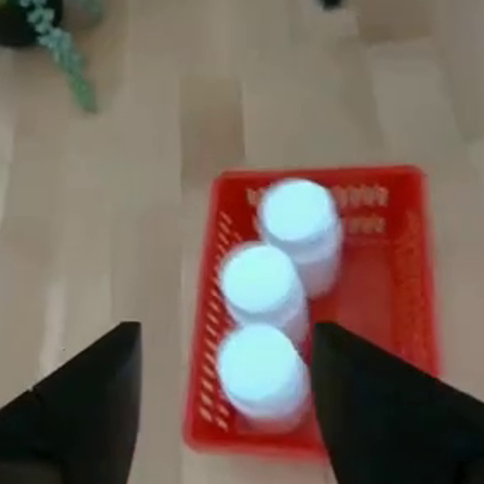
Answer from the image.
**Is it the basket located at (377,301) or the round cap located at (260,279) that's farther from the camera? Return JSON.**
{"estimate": "basket"}

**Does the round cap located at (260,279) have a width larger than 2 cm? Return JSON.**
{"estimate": true}

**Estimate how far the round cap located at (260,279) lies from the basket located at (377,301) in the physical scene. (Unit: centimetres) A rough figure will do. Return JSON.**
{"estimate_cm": 10}

